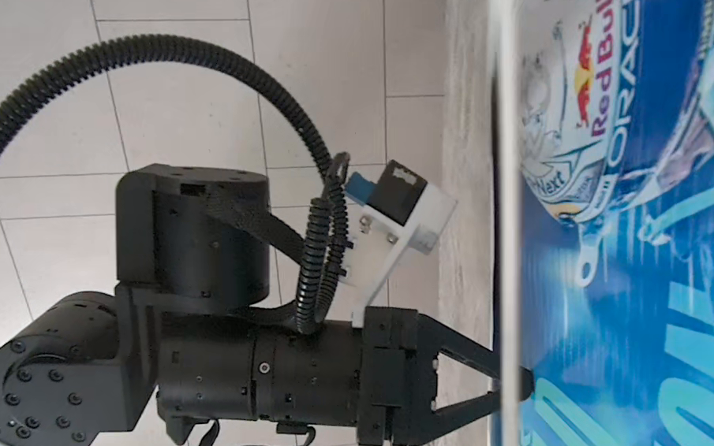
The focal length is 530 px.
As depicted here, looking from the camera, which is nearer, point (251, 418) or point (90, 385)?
point (90, 385)

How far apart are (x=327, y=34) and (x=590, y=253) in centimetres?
38.7

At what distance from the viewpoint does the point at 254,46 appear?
551 millimetres

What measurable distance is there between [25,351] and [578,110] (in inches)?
11.28

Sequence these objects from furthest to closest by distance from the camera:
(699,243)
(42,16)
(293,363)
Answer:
(42,16) > (293,363) > (699,243)

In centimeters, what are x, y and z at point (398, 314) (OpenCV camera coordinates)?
(2.3, 4.9, 28.9)

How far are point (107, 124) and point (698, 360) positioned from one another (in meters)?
0.544

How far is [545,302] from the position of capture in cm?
27.6

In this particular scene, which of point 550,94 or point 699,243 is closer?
point 699,243

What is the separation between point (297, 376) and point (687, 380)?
0.197m

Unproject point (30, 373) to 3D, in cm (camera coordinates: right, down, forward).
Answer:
(-16.2, 7.2, 27.0)

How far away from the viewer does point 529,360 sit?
29.8cm

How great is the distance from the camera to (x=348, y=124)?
0.572 m

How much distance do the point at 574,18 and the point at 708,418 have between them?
16.7cm

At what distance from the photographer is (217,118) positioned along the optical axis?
564 mm

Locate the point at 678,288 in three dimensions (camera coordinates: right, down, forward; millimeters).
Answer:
(109, 21, 170)

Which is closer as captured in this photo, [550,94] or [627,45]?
[627,45]

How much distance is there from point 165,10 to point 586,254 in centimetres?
45.0

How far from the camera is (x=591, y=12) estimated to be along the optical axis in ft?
0.756

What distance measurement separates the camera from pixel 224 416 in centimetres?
30.4

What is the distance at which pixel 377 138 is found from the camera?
22.70 inches

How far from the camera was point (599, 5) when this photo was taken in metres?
0.223

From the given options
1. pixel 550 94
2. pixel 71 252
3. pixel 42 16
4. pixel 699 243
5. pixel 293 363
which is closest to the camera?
pixel 699 243
